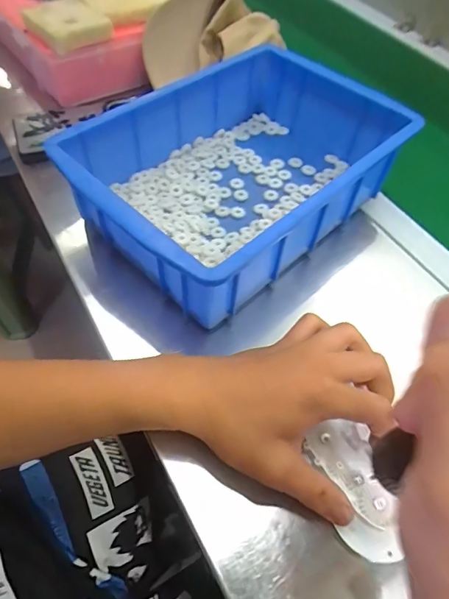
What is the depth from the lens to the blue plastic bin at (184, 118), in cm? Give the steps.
Opposite edges: (161, 290), (395, 100)
True span across the line of sight ≈ 28.6 cm
Span in the image = √((395 − 161)² + (290 − 100)²) = 301 px
Focal length ≈ 420 px
Depth = focal length × true span / span in the image = 420 × 28.6 / 301 = 39.9 cm
